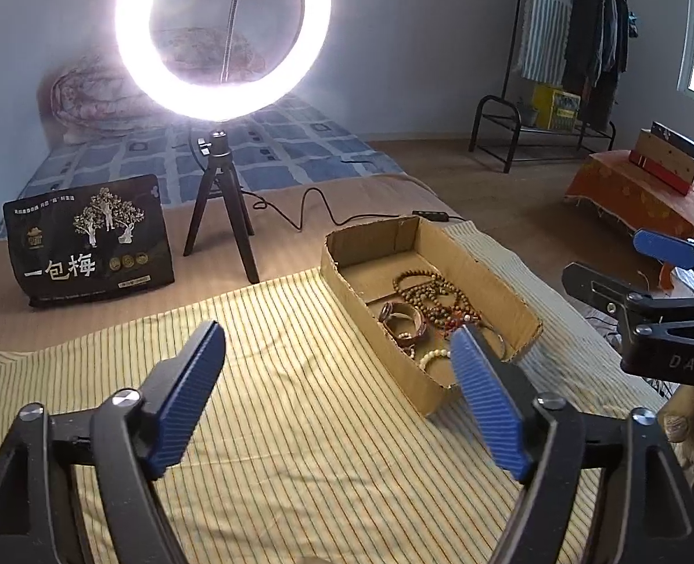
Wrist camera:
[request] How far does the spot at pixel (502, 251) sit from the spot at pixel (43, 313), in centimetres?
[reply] 72 centimetres
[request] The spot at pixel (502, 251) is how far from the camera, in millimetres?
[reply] 578 millimetres
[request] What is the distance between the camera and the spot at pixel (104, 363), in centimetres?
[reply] 33 centimetres
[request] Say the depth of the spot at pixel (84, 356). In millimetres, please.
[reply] 329 millimetres
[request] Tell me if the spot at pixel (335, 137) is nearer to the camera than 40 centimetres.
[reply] No
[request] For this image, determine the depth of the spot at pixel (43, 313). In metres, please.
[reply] 0.36 metres
